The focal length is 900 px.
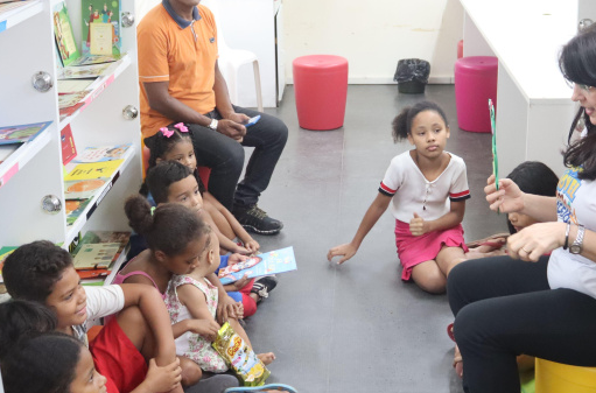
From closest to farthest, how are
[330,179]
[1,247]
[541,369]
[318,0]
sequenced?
1. [541,369]
2. [1,247]
3. [330,179]
4. [318,0]

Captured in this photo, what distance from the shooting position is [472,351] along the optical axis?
228 centimetres

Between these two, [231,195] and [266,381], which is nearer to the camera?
[266,381]

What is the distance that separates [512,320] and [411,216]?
60.5 inches

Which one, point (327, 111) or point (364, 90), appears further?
point (364, 90)

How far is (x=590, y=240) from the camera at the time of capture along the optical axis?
2.07 metres

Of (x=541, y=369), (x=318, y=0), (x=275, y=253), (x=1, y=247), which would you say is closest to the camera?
(x=541, y=369)

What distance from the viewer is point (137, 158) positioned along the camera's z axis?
3755 millimetres

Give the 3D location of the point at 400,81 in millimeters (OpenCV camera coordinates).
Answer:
(787, -884, 6850)

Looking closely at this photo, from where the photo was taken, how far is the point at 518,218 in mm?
2658

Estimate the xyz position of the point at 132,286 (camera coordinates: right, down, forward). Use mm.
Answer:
(-478, 261, 2631)

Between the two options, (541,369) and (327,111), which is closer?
(541,369)

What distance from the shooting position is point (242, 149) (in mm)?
4161

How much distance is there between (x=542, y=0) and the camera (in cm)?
577

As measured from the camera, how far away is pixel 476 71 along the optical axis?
5.50m

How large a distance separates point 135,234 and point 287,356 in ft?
2.86

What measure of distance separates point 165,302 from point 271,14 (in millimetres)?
3539

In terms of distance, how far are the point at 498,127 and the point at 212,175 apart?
1351 mm

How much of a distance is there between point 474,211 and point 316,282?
107cm

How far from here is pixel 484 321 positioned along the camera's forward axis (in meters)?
2.26

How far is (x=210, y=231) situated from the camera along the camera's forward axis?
2897 millimetres

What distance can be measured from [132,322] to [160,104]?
61.3 inches

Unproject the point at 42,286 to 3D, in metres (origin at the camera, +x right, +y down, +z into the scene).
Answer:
(-0.63, 0.22, 2.27)
